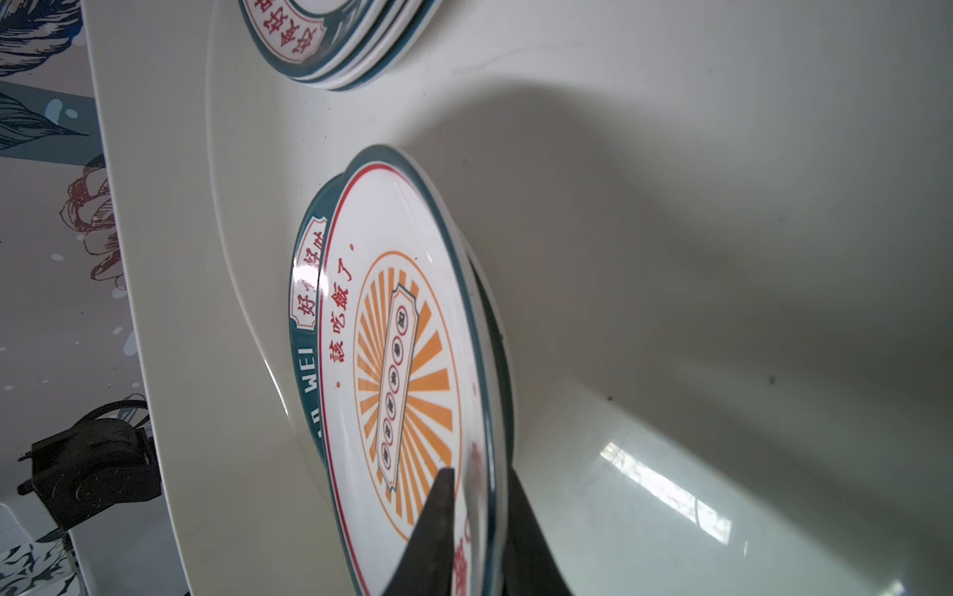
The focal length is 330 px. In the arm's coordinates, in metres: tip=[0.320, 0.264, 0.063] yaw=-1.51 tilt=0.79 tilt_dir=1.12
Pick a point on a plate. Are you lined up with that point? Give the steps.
Plate: at (408, 414)
Where the gripper would land, going straight down: (547, 422)
Gap right in the picture ≈ -0.053 m
Gap up in the picture ≈ -0.005 m (as if seen from straight overhead; perspective puts the point's pixel above the landing spot)
Picture right, in the arm's axes = (cos(yaw), sin(yaw)) = (cos(-1.51), sin(-1.51)) = (0.061, -0.998)
Picture up, in the arm's axes = (-sin(yaw), cos(yaw)) = (0.998, 0.061)
Move = gap right * picture right + gap up * picture up = -0.053 * (0.061, -0.998) + (-0.005) * (0.998, 0.061) = (-0.008, 0.053) m
Goal = tip + move = (0.320, 0.264) + (-0.008, 0.053) = (0.312, 0.317) m
Length of the move = sqrt((-0.008)^2 + 0.053^2) = 0.054 m
Lined up (within 0.02 m)? 0.054 >= 0.02, so no
